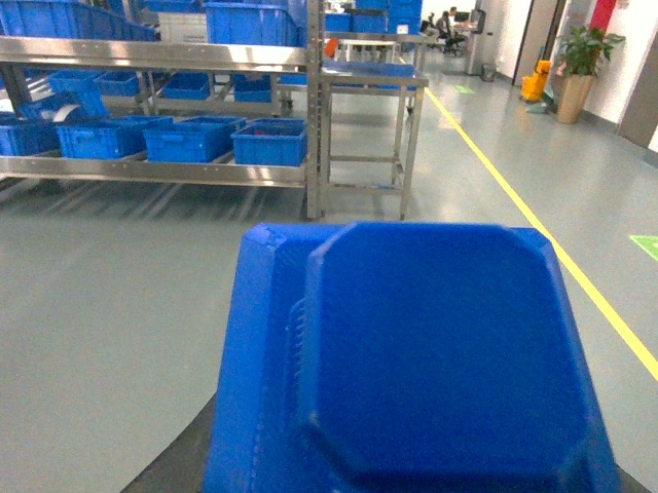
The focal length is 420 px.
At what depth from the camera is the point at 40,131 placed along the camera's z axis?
85.45 inches

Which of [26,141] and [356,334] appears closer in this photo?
[356,334]

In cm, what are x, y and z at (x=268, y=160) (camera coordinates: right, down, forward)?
(-35.5, -48.8, 209.5)

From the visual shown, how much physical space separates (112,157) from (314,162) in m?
1.05

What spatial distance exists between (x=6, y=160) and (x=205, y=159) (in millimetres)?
988

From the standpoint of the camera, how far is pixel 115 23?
6.763ft

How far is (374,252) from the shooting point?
0.203 feet

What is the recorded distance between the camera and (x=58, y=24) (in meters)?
1.78

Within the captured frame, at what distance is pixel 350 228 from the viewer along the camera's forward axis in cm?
6.4

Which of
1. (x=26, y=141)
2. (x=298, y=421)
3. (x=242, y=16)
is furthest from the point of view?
(x=26, y=141)

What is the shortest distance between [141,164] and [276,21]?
3.161 feet

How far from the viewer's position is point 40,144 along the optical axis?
217.7 cm

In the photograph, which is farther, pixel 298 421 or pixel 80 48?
pixel 80 48

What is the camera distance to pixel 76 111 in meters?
2.44

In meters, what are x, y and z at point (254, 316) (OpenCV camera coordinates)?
(-0.015, 0.010, 0.072)

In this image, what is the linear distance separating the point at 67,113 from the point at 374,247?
2.91 m

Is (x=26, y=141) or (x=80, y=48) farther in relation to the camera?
(x=26, y=141)

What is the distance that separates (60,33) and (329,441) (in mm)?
2338

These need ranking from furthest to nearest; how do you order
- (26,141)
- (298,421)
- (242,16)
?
(26,141)
(242,16)
(298,421)

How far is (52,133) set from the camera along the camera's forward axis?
7.391 ft

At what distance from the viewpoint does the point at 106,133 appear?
82.98 inches

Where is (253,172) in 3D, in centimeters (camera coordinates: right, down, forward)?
(-43.2, -43.0, 209.0)

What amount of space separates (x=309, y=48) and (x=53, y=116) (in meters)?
1.65
